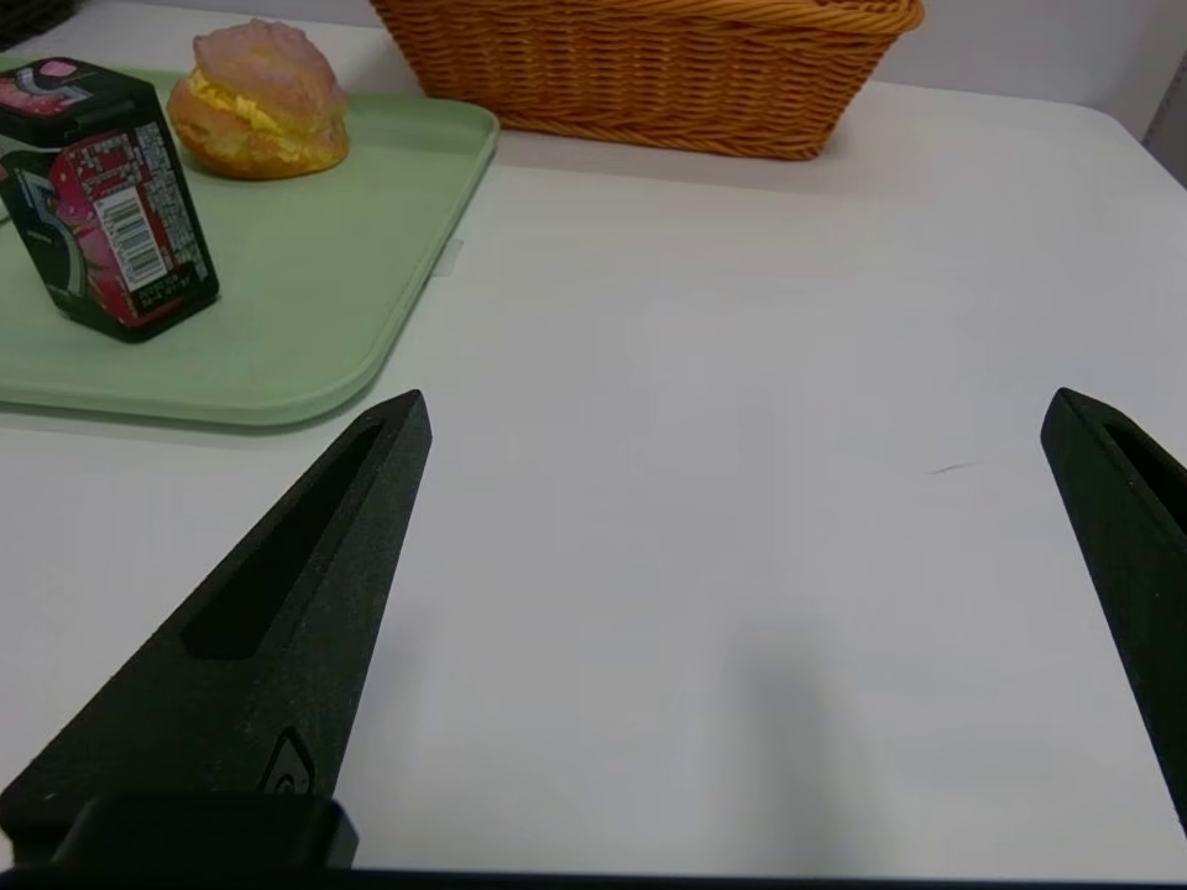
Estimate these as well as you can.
the box est. width: 6 centimeters
